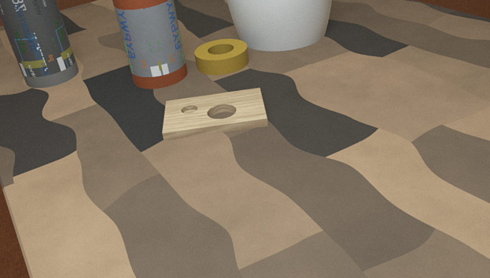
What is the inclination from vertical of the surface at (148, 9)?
about 1 degree
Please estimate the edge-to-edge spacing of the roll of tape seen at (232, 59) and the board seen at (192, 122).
about 64 millimetres
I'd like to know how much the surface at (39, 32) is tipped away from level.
about 90 degrees
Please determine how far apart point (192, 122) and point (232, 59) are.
about 128 millimetres
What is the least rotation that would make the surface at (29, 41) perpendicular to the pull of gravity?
about 90 degrees
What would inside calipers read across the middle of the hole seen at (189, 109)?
about 17 millimetres
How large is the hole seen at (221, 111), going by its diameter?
about 29 millimetres
